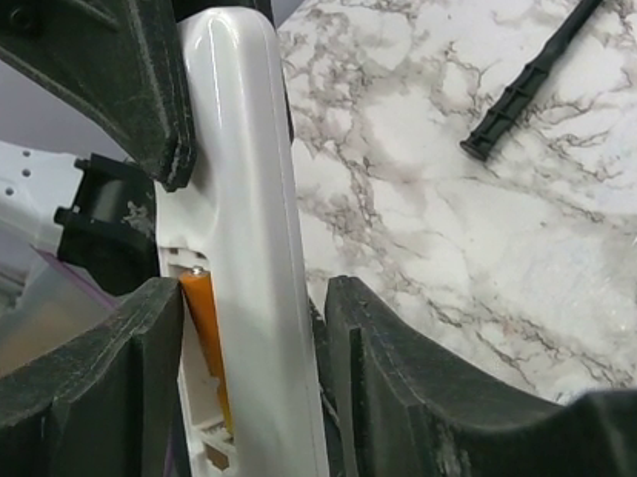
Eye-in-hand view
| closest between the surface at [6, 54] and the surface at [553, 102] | The surface at [6, 54]. |
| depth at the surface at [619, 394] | 0.036 meters. |
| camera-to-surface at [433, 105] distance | 0.477 meters. |
